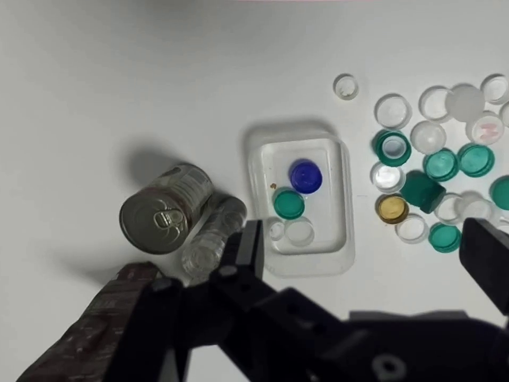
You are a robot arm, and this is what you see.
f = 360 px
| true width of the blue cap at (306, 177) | 1.6 inches. |
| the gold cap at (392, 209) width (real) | 1.7 inches. |
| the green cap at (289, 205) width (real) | 1.6 inches. |
